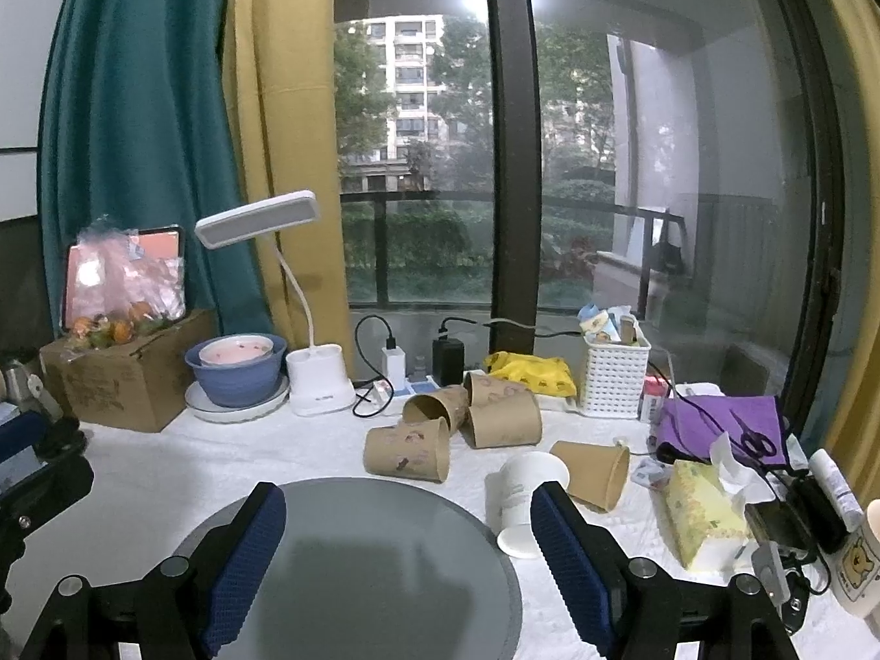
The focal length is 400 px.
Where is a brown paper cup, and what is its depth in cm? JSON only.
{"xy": [407, 450], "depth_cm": 41.6}
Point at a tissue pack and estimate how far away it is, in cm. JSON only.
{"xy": [710, 532], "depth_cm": 25.5}
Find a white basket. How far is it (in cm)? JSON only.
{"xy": [613, 374], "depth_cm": 52.0}
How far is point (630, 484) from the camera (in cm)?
40.2
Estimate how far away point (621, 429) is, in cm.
51.4
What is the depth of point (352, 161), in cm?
63.4
